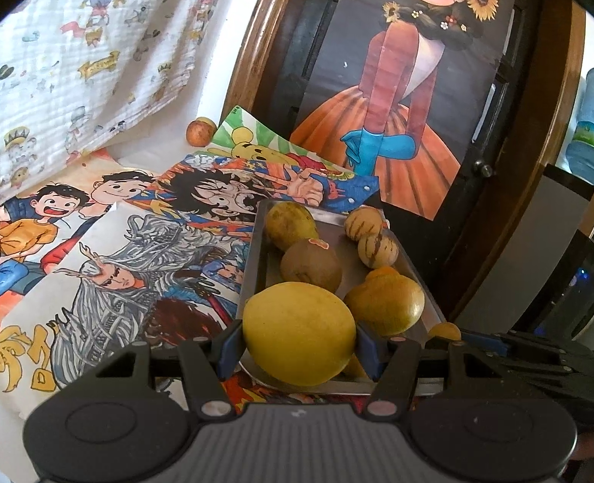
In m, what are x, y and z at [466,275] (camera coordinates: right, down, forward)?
(0.605, 0.114, 0.874)

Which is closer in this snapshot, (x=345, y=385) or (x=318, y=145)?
(x=345, y=385)

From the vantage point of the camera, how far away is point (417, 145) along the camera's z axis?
864 mm

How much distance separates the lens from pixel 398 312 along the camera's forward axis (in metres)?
0.21

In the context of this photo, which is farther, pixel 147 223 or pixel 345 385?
pixel 147 223

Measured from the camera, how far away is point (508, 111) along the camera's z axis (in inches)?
29.51

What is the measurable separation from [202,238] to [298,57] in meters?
0.77

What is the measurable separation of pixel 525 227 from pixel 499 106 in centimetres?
47.2

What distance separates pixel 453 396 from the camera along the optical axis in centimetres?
5.5

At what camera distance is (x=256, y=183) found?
0.48 m

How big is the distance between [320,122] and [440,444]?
929 millimetres

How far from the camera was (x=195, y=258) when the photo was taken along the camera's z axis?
0.813 feet

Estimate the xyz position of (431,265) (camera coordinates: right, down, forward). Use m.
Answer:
(0.561, 0.093, 1.080)

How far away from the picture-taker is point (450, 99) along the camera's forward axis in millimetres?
772

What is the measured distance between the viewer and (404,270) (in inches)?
13.34

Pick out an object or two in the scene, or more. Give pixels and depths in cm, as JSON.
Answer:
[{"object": "big yellow lemon-like fruit", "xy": [298, 332], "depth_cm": 12.0}, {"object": "metal tray", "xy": [259, 237], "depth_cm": 29.8}, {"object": "cartoon drawings", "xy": [117, 268], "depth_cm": 20.3}]

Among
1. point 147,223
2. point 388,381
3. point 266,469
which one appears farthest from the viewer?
point 147,223

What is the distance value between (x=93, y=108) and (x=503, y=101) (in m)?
1.18
